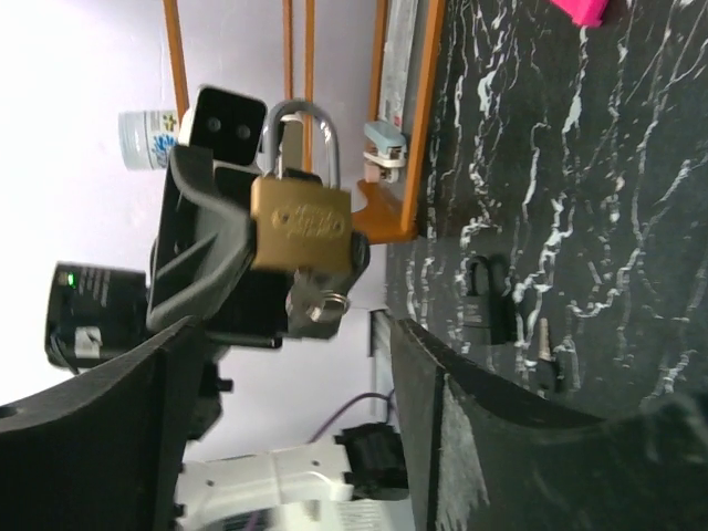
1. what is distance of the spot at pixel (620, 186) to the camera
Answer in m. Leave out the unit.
0.331
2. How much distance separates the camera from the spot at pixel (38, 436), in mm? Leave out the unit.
58
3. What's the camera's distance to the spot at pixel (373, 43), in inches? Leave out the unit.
27.0
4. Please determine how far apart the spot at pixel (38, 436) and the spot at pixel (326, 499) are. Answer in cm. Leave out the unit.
54.9
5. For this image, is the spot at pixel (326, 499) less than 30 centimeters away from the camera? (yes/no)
No
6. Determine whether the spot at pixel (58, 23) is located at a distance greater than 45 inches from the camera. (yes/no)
No
